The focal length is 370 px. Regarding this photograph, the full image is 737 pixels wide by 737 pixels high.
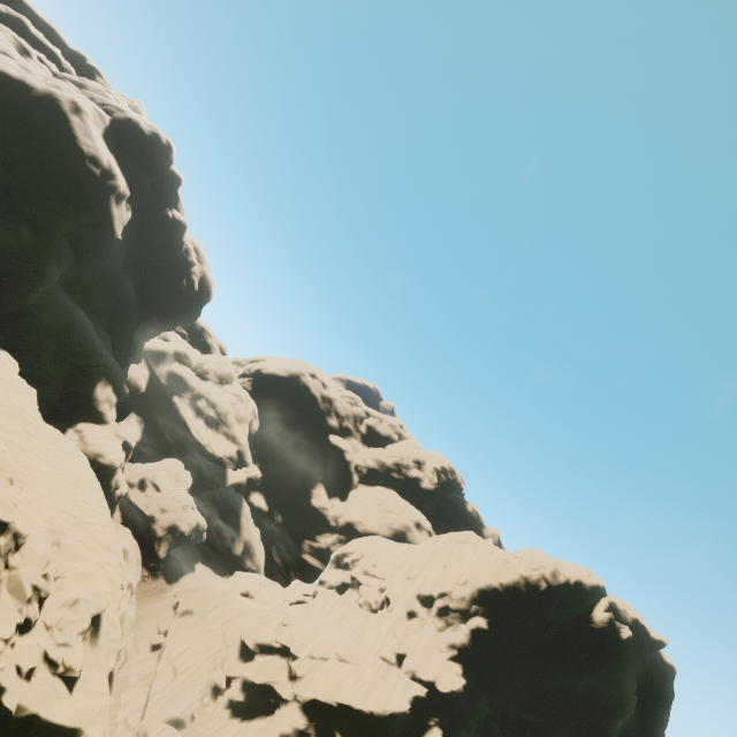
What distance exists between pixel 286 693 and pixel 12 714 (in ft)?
85.8

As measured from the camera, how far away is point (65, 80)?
43.5 m

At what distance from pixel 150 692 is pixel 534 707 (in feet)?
129

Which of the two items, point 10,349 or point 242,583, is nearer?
point 10,349

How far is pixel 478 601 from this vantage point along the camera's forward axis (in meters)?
41.9

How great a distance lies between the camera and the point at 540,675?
130 ft

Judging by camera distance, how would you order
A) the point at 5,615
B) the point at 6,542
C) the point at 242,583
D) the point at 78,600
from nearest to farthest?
the point at 5,615 → the point at 6,542 → the point at 78,600 → the point at 242,583

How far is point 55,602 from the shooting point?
19281 millimetres

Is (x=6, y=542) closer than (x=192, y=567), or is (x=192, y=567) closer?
(x=6, y=542)

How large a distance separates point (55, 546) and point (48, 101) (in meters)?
39.7

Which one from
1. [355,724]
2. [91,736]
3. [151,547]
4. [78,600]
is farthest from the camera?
[151,547]

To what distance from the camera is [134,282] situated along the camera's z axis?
53906mm

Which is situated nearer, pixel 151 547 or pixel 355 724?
pixel 355 724

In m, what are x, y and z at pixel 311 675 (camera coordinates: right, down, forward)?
(-5.40, 29.07, 34.91)

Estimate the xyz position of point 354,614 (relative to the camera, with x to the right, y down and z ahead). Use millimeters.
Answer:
(-1971, 33672, 50469)

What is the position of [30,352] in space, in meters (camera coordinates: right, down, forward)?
(-32.39, -1.49, 35.31)

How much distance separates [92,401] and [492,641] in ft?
166

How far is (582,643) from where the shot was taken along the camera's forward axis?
127 ft

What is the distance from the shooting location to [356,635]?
4500 centimetres

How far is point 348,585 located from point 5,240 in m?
59.8

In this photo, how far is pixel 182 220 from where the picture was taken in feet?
194

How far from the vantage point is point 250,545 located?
77.2m

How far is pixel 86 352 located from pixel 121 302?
36.6ft
